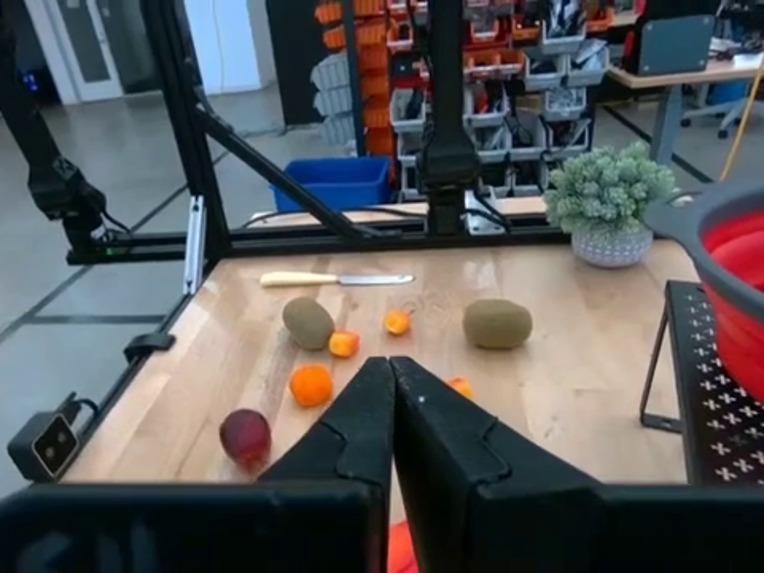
* **object width the brownish-green oval fruit near (x=498, y=319):** 6.9 cm
